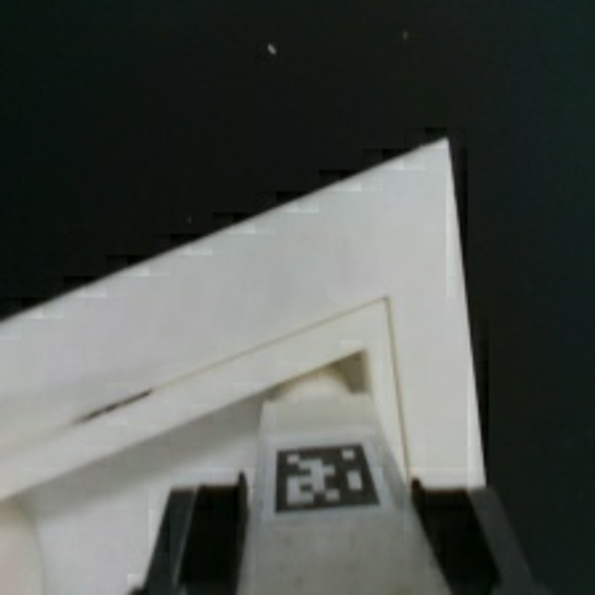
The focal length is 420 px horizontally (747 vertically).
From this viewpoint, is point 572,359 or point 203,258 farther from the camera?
point 572,359

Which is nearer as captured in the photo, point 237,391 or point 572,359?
point 237,391

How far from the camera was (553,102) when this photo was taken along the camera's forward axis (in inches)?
5.48

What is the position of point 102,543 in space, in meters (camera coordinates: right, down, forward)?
(-0.072, 0.051, 0.151)

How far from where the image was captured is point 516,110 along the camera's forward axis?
140mm

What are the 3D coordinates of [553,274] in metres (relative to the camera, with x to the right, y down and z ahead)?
(0.086, -0.003, 0.144)

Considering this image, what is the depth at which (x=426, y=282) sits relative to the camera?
11.6 cm

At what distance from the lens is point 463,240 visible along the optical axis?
0.143 meters

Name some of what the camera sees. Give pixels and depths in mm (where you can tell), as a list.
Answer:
- panel (240, 320): 118 mm
- leg (325, 484)

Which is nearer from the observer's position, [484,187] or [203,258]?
[203,258]

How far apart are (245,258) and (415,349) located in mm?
50

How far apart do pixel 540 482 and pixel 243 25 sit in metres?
0.137

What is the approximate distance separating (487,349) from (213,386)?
0.307ft

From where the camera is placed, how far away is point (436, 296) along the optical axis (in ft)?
0.382

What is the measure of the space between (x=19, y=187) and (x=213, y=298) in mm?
81

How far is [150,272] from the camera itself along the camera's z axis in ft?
0.386

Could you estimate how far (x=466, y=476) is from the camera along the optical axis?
12.1 cm

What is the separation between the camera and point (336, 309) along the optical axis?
11.7 centimetres
